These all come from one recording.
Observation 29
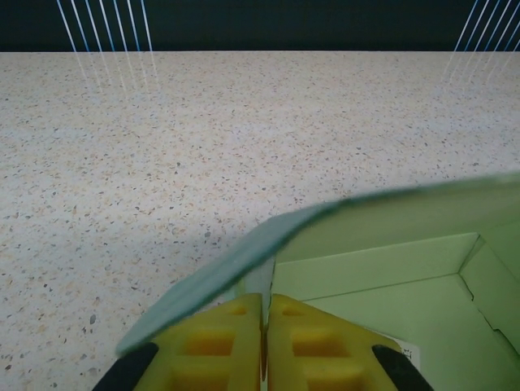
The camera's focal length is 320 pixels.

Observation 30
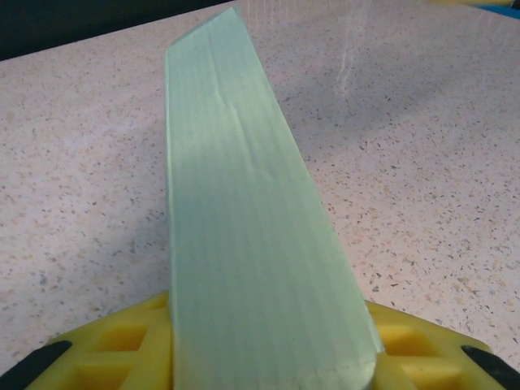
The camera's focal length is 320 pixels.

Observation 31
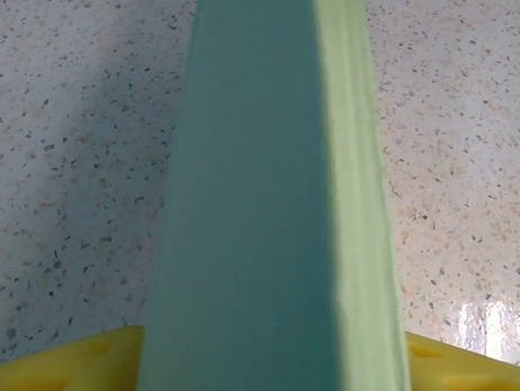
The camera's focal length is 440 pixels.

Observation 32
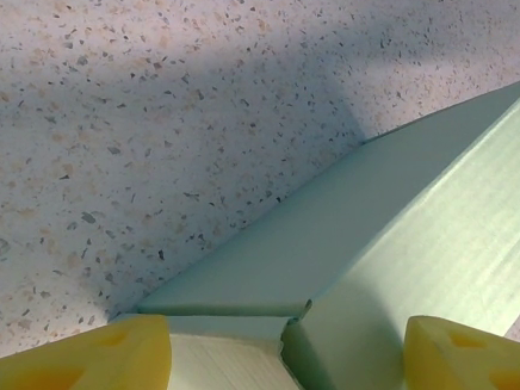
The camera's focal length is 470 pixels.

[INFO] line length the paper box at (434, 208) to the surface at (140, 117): 11.6 cm
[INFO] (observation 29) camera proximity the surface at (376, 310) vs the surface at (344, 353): the surface at (344, 353)
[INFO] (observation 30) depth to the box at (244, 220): 7.6 cm
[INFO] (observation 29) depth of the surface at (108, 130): 31.1 cm
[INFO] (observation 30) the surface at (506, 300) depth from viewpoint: 18.1 cm
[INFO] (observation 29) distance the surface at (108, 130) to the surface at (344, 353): 31.4 cm
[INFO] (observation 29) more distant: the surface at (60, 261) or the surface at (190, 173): the surface at (190, 173)
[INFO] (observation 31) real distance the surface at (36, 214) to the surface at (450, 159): 19.1 cm
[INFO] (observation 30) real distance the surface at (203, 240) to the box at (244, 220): 1.1 cm
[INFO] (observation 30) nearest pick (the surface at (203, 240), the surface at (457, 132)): the surface at (203, 240)
